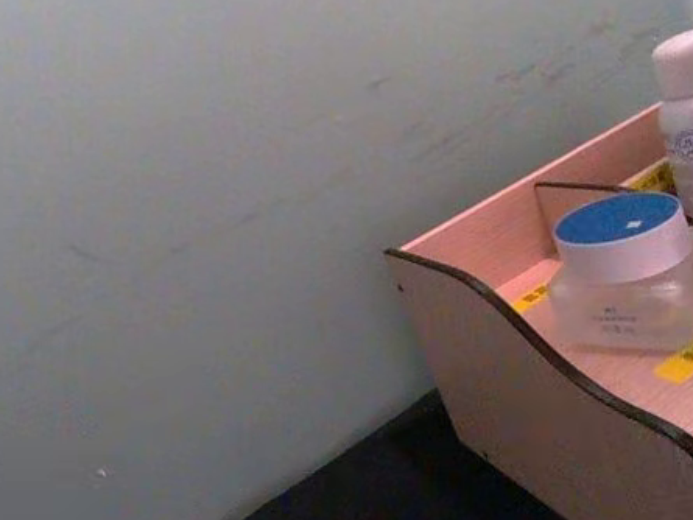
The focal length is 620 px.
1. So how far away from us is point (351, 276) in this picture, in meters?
About 0.442 meters.
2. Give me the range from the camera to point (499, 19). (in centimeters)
Point (499, 19) sits about 44.1 centimeters away.
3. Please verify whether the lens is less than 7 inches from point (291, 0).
nope
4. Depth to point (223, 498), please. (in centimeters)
That's 44.9 centimeters.
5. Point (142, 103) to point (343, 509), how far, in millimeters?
It comes to 302 millimeters.
